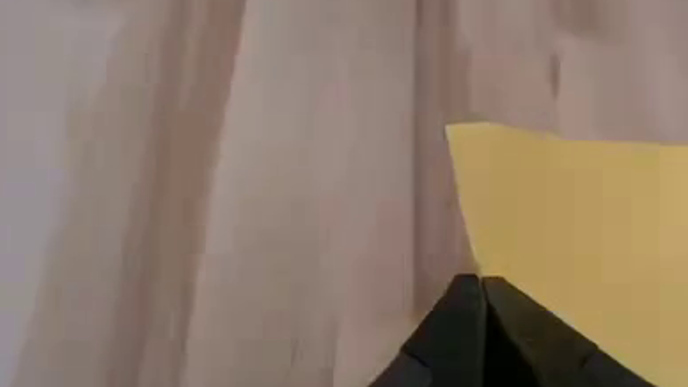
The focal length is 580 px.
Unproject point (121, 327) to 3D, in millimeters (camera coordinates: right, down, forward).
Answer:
(-66, 40, 183)

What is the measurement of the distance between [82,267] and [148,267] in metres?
0.019

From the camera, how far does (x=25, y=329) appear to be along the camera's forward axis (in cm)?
18.2

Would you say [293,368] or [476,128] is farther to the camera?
[476,128]

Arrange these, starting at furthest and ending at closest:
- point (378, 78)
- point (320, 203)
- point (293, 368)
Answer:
1. point (378, 78)
2. point (320, 203)
3. point (293, 368)

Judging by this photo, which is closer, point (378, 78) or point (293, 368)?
point (293, 368)

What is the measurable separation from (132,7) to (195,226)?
0.096 meters

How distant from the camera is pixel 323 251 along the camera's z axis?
0.195 meters

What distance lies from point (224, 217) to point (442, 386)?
146 millimetres

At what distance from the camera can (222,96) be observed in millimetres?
221

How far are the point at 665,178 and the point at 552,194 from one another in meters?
0.050

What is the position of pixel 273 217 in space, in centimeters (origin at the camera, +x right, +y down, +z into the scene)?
(-2.3, 0.8, 20.0)

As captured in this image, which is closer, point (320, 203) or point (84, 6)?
point (320, 203)

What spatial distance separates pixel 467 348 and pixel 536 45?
0.199 meters

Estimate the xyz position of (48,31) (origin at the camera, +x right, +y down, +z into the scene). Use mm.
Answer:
(-107, -59, 230)

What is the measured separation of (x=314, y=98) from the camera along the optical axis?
22.2 cm

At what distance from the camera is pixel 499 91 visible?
0.228 meters

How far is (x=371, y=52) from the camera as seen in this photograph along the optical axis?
0.234m

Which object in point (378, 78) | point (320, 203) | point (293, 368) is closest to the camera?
point (293, 368)

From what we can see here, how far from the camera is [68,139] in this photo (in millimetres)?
210

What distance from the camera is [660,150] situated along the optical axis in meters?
0.219

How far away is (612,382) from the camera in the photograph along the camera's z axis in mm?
62

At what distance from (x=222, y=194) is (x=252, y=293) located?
37 mm
